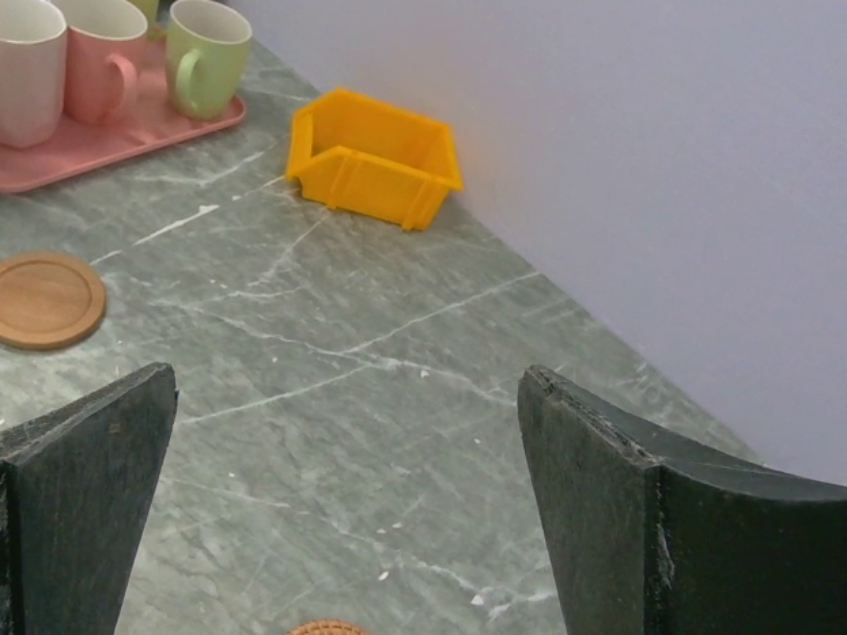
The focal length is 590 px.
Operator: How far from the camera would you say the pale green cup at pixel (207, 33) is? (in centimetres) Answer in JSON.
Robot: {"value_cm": 62.7}
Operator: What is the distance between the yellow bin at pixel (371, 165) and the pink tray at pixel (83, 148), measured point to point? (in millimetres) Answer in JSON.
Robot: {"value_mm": 276}
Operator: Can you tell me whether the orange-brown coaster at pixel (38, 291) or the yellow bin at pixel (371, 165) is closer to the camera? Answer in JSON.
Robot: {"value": "orange-brown coaster"}
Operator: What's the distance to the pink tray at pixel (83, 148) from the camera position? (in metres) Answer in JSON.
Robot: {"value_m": 0.557}
